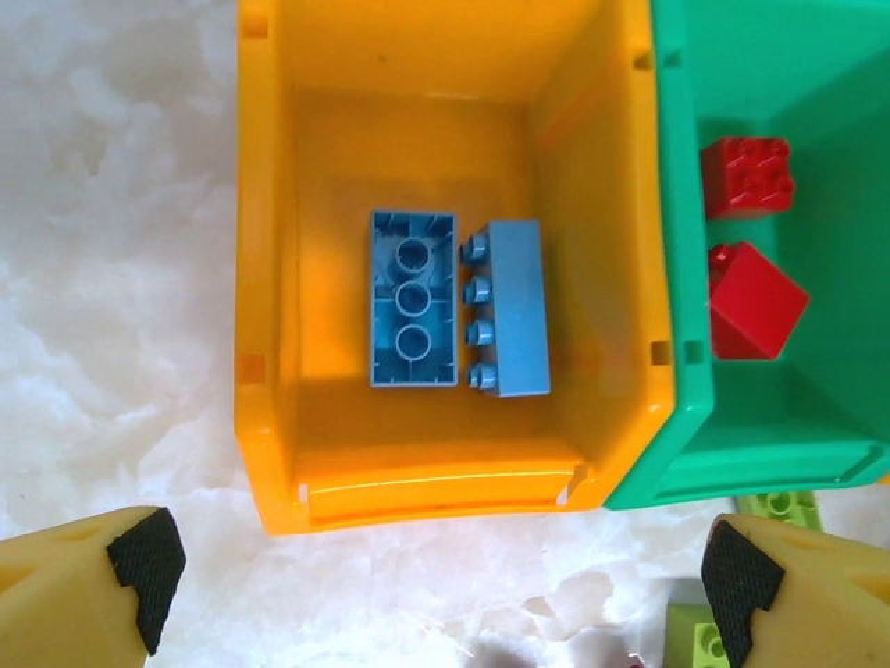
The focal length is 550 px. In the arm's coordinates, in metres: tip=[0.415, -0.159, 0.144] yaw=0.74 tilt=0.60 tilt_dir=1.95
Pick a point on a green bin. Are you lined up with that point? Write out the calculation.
Green bin: at (675, 209)
Spot straight below the gripper: (379, 471)
Gap right in the picture: about 0.080 m
Gap up in the picture: about 0.079 m
Picture right, in the arm's axes = (cos(yaw), sin(yaw)) = (cos(0.74), sin(0.74)) = (0.738, 0.674)
Picture up, in the arm's axes = (-sin(yaw), cos(yaw)) = (-0.674, 0.738)
Move = gap right * picture right + gap up * picture up = 0.080 * (0.738, 0.674) + 0.079 * (-0.674, 0.738) = (0.006, 0.112) m
New position = tip + move = (0.415, -0.159) + (0.006, 0.112) = (0.421, -0.047) m
Length of the move = sqrt(0.006^2 + 0.112^2) = 0.112 m
Lined up (within 0.02 m)? 0.112 >= 0.02, so no
